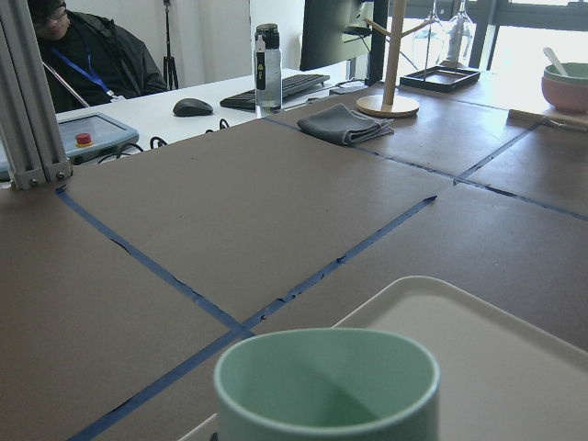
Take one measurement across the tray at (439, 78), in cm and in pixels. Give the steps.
Physical size: about 18.6 cm
Edge pixels: (405, 75), (474, 82)
Apparent size = sqrt((474 - 405)^2 + (82 - 75)^2) = 69 px
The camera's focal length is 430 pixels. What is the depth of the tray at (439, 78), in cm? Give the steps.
Distance from the camera = focal length * physical size / apparent size = 430 * 18.6 / 69 = 115.9 cm
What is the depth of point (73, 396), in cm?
27.9
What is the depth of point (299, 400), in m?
0.177
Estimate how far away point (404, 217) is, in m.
0.493
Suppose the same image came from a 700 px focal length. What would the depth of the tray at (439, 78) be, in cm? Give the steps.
Distance from the camera = focal length * physical size / apparent size = 700 * 18.6 / 69 = 188.7 cm
